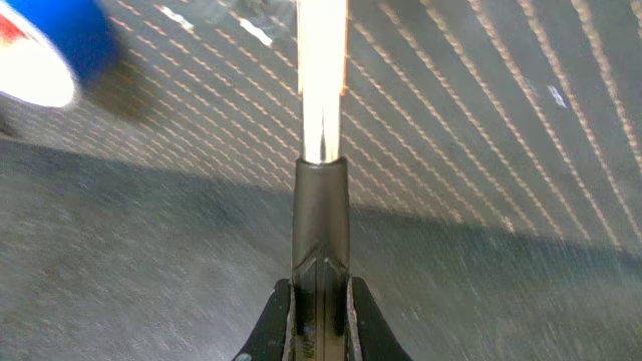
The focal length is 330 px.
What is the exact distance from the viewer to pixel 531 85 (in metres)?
0.199

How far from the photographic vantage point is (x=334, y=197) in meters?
0.082

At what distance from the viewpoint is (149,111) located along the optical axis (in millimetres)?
305

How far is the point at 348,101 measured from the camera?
0.793 feet

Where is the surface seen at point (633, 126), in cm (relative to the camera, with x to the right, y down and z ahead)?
(20.0, -3.6, 20.7)

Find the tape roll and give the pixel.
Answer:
(45, 50)

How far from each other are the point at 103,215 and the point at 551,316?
476 mm

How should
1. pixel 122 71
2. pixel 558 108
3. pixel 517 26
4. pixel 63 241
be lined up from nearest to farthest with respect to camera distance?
pixel 517 26 < pixel 558 108 < pixel 122 71 < pixel 63 241

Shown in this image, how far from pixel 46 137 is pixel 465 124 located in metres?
0.465

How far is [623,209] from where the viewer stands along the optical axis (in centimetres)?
27.5

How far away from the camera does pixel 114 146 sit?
37.7 centimetres

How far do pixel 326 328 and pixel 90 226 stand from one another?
384 millimetres

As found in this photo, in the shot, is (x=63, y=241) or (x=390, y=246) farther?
(x=63, y=241)

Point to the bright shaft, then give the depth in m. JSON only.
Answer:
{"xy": [321, 81], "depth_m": 0.074}

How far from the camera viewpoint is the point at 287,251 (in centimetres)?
34.4

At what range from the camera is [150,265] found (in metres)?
0.346

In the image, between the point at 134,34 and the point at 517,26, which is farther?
the point at 134,34

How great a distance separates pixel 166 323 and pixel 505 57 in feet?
1.167

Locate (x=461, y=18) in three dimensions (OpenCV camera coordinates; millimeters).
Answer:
(77, -89, 175)
